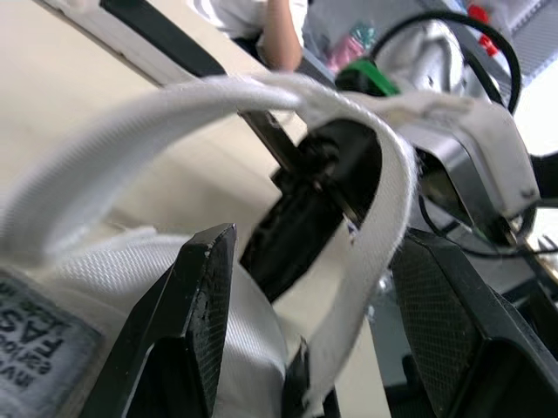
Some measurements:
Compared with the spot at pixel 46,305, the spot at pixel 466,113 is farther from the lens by 4.6cm.
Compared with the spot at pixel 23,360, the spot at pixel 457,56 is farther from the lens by 13.1cm.
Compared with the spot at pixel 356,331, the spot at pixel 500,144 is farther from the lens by 3.2cm.
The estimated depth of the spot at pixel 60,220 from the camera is 7.4cm.
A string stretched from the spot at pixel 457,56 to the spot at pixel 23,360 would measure 23.2cm.
